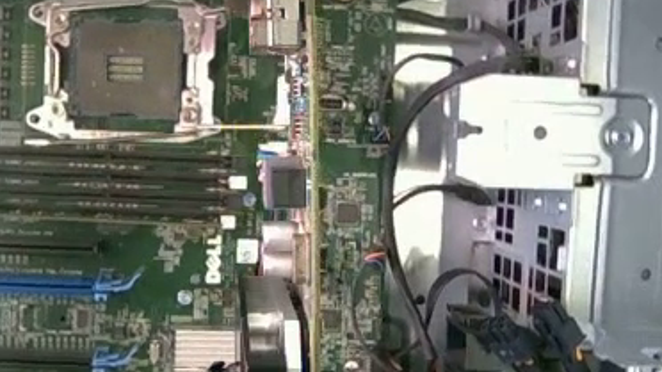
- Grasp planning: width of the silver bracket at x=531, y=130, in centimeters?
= 4.9
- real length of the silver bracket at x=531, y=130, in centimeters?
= 8.4
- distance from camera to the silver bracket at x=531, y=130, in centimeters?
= 30.0
